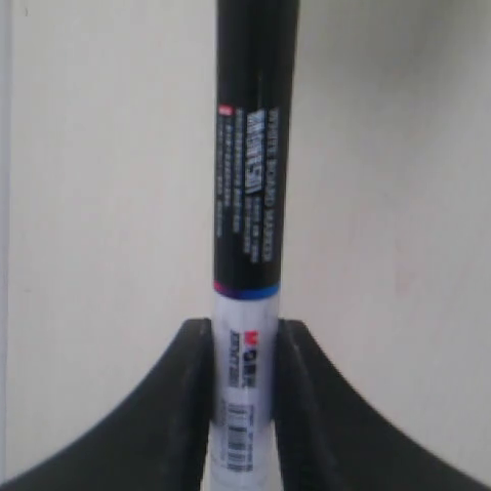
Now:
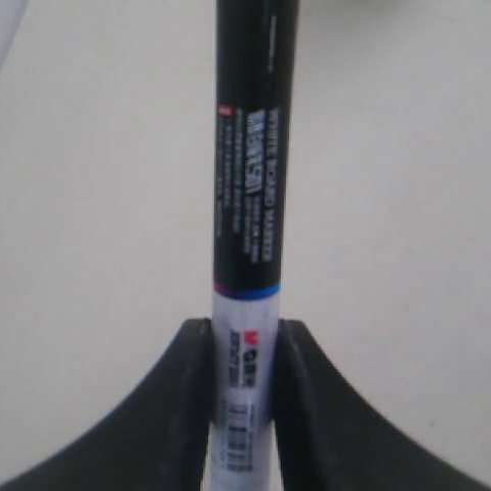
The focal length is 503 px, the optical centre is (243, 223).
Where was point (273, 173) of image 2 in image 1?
moved
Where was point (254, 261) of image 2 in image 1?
moved
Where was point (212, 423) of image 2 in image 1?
moved
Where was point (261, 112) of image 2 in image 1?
moved
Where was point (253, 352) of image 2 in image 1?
moved
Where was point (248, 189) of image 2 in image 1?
moved
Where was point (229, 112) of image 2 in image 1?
moved
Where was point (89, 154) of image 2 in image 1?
out of view
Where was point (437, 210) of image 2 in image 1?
out of view
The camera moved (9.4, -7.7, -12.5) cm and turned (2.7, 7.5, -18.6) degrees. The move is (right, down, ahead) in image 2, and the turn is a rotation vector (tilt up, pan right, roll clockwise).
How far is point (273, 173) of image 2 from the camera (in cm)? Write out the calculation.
Same point in image 1: it moved, so can't triangulate
Depth ≈ 9.5 cm
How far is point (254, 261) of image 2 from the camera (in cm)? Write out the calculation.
Same point in image 1: it moved, so can't triangulate
Depth ≈ 9.9 cm
